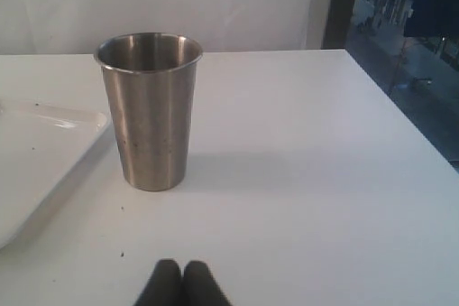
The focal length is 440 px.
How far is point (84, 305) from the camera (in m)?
0.308
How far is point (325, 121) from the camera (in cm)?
52.9
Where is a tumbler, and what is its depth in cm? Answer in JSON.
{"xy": [150, 112], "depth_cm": 35.1}
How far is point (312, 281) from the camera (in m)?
0.324
